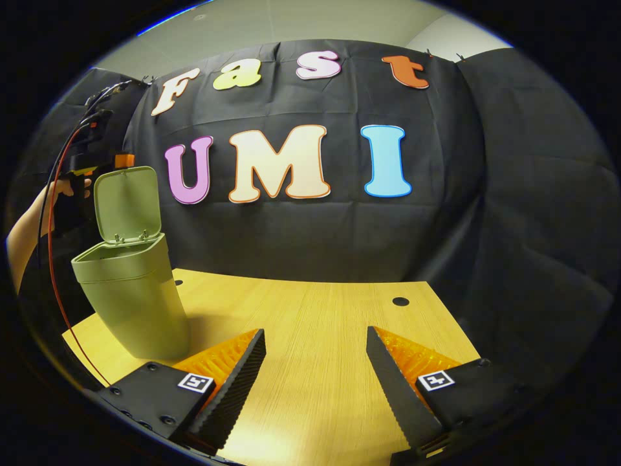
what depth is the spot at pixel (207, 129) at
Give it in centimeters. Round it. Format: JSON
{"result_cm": 68}
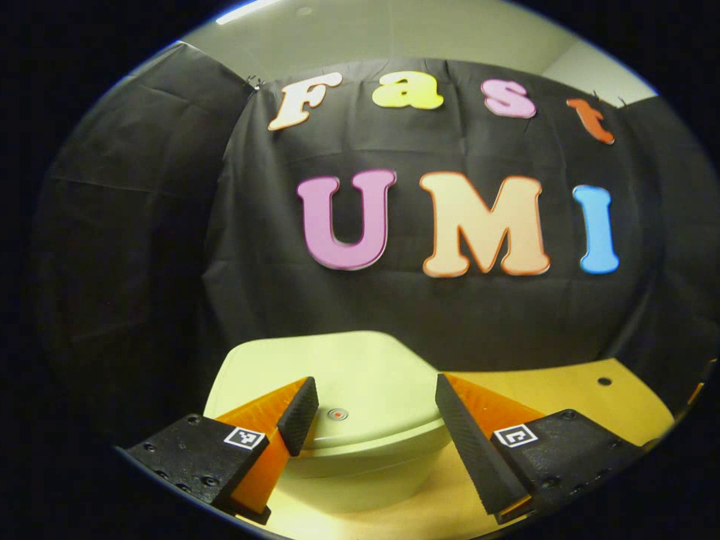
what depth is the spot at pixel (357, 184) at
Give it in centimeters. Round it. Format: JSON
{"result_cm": 60}
